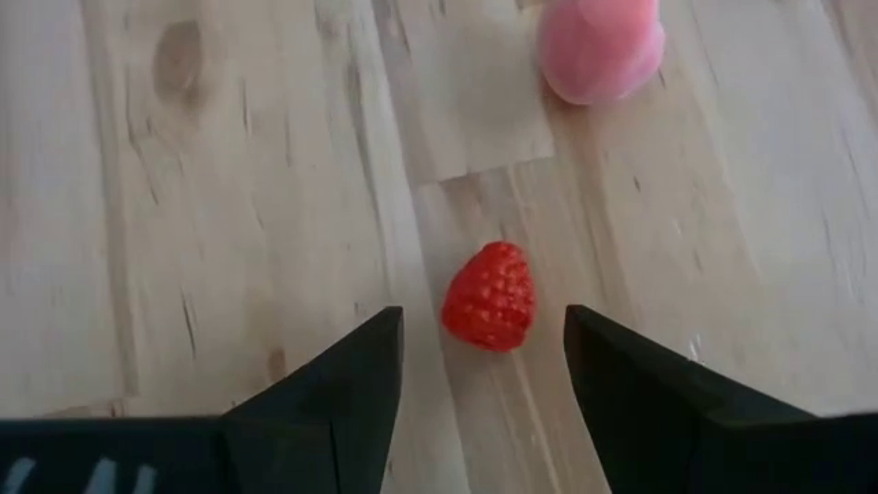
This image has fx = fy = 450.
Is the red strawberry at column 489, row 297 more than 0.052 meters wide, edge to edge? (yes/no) No
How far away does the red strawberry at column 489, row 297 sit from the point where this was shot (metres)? Its depth is about 0.108 meters.
